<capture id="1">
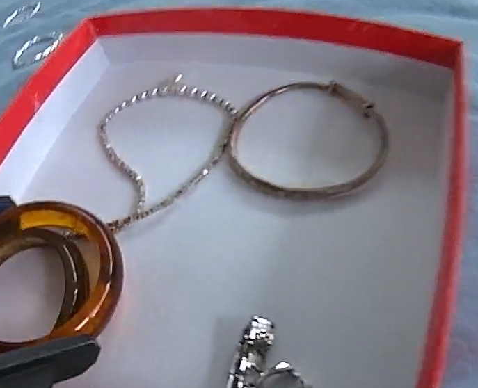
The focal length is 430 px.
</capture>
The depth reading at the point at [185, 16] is 215 millimeters.
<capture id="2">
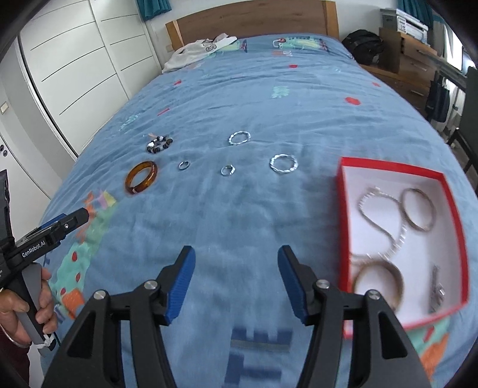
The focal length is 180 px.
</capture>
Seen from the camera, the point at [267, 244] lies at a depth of 198 millimeters.
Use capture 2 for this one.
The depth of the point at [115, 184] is 331 millimeters.
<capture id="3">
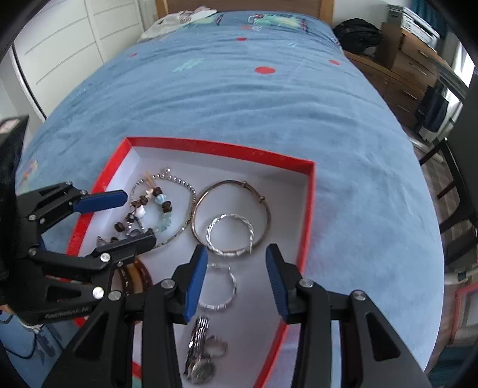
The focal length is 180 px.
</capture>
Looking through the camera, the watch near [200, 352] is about 106 millimeters away.
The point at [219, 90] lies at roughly 269 millimeters from the camera.
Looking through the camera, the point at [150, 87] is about 304 millimeters away.
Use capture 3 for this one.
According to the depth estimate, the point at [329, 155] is 182 millimeters from the camera.
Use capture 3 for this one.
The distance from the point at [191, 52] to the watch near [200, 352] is 679 millimeters.
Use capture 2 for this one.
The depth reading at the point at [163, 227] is 247 millimeters.
